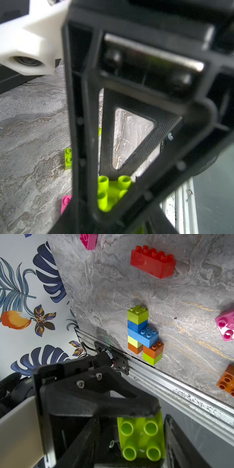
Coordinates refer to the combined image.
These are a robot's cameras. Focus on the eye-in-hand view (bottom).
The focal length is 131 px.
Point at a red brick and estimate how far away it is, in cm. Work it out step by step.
Pixel: (153, 261)
Edge pixels: (131, 254), (174, 269)
Span in pixels = √((174 − 131)² + (269 − 254)²) = 46 px
Physical span ≈ 6.9 cm
Depth = focal length × physical span ÷ span in pixels = 131 × 6.9 ÷ 46 = 19.7 cm
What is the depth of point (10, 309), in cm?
50.3
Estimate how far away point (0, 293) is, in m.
0.473
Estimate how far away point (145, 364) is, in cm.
35.7
